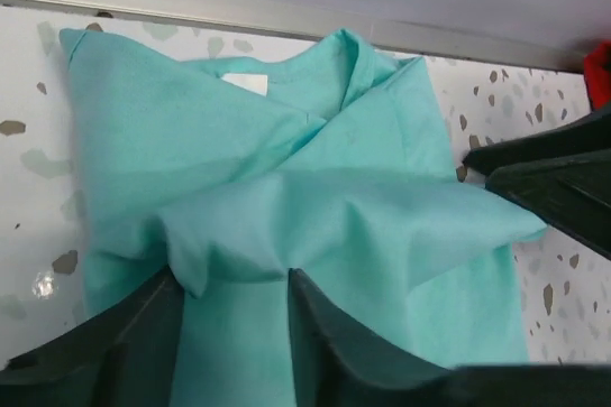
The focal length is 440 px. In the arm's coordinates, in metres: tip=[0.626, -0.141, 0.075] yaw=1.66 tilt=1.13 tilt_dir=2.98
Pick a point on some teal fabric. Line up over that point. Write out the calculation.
Teal fabric: at (325, 175)
Going straight down, the gripper lands at: (217, 278)
Offset right in the picture ≈ 0.061 m
Offset up in the picture ≈ 0.051 m
Picture right, in the arm's axes = (cos(yaw), sin(yaw)) = (cos(1.66), sin(1.66)) = (-0.089, 0.996)
Picture up, in the arm's axes = (-sin(yaw), cos(yaw)) = (-0.996, -0.089)
Move = offset right · picture right + offset up · picture up = 0.061 · (-0.089, 0.996) + 0.051 · (-0.996, -0.089) = (-0.056, 0.056) m
New position = tip + move = (0.626, -0.141) + (-0.056, 0.056) = (0.570, -0.085) m
Distance to move = √((-0.056)² + 0.056²) = 0.079 m
Lined up already (within 0.02 m)? 0.079 ≥ 0.02, so no
